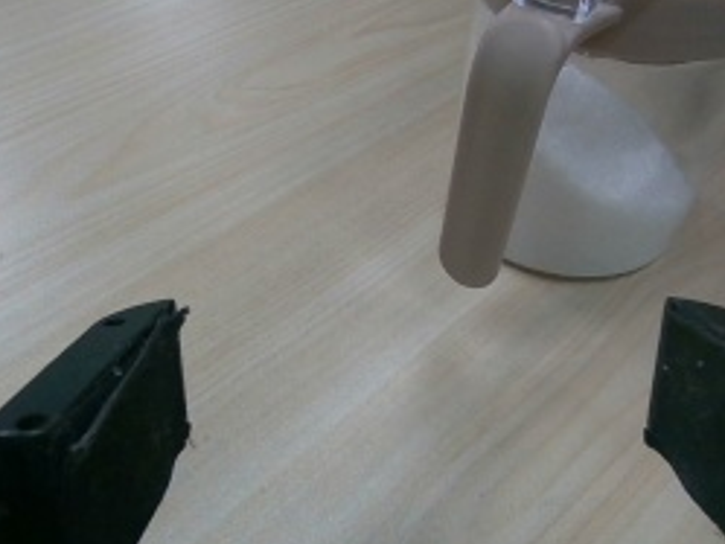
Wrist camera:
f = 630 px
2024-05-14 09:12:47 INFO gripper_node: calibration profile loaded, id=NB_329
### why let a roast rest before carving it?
So it keeps its juices

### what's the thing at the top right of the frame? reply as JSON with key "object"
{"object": "clear container with a beige handle and white contents"}

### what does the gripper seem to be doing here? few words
Approaching a handled container, jaws open

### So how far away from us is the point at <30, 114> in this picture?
0.262 meters.

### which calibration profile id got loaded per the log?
The loaded calibration profile id is NB_329.

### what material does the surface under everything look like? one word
Wood

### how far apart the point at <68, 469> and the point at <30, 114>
0.239 meters.

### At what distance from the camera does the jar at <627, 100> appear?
0.157 meters.

